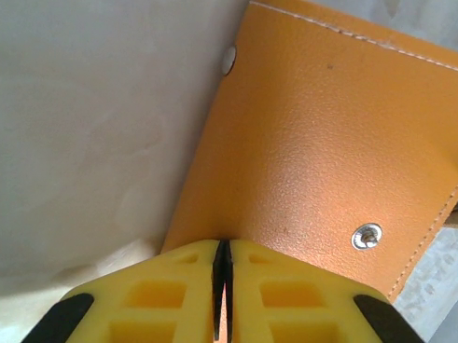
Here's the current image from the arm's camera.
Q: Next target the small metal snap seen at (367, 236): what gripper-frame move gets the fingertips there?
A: right by 0.040 m, then up by 0.000 m, then forward by 0.007 m
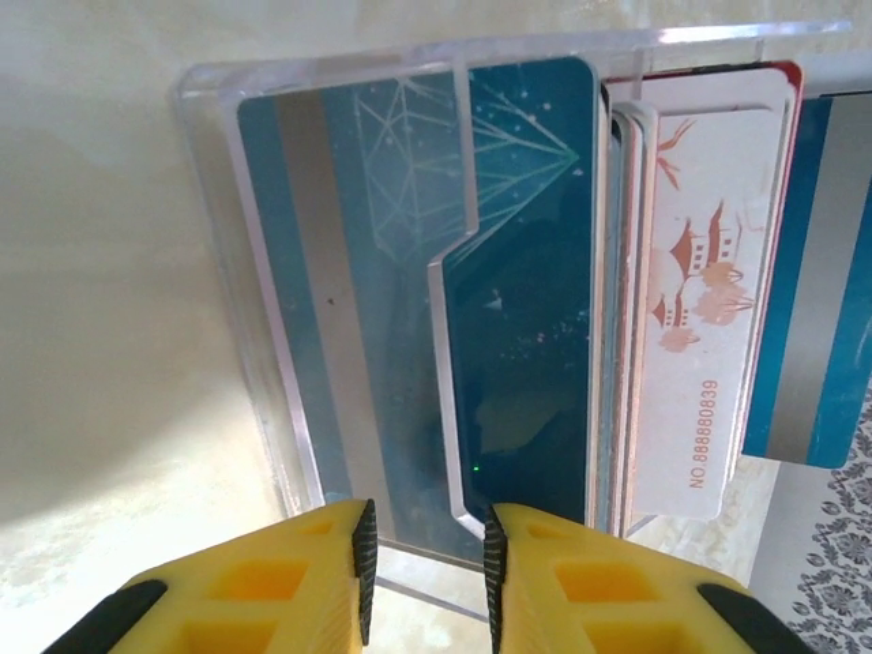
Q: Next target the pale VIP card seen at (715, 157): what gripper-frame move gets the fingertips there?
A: right by 0.047 m, then up by 0.059 m, then forward by 0.024 m
